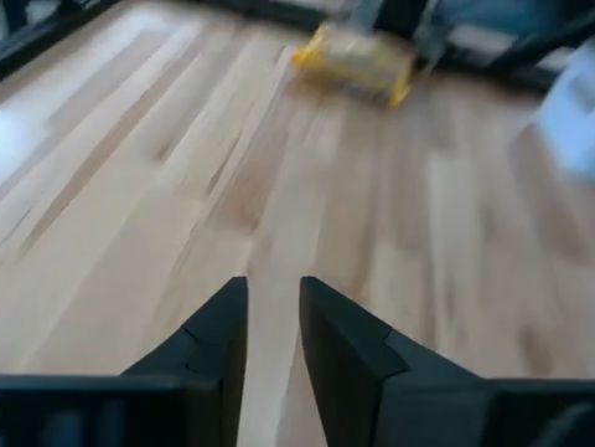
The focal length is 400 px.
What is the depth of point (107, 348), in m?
0.22
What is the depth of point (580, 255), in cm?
32.9
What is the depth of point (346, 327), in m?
0.08
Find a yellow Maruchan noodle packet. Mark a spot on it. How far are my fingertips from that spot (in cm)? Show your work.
Where the fingertips would meet: at (279, 297), depth ≈ 11.0 cm
Yellow Maruchan noodle packet: at (356, 57), depth ≈ 43.5 cm
Ahead = object depth - fingertip depth = 43.5 - 11.0 = 32.5 cm
Right of the fingertips ≈ 11.4 cm
Down from the fingertips ≈ -20.3 cm
Straight-line distance = √(ahead² + right² + down²) = √(32.5² + 11.4² + (-20.3)²) = 40.0 cm
